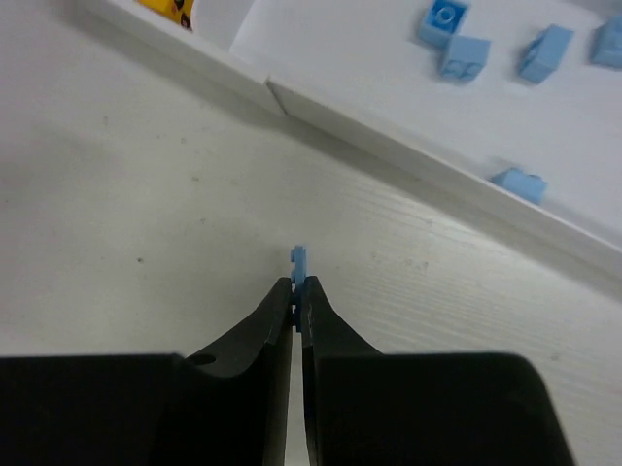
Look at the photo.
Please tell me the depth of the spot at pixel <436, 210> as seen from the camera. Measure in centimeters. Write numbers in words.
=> seventeen centimetres
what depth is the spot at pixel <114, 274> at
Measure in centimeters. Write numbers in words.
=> nineteen centimetres
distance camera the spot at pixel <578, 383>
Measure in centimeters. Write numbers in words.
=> sixteen centimetres
